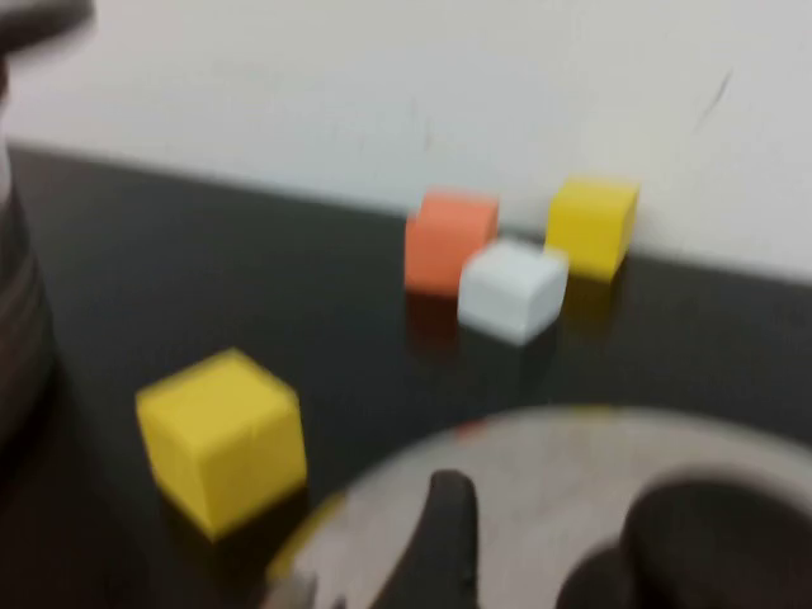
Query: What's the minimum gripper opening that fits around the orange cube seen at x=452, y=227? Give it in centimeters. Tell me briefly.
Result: The orange cube seen at x=452, y=227: about 3.7cm.
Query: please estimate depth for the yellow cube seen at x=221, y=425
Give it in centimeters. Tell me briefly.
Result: 21.9cm from the camera.
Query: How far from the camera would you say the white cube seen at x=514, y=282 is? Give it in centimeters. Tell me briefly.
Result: Estimated at 32.0cm.
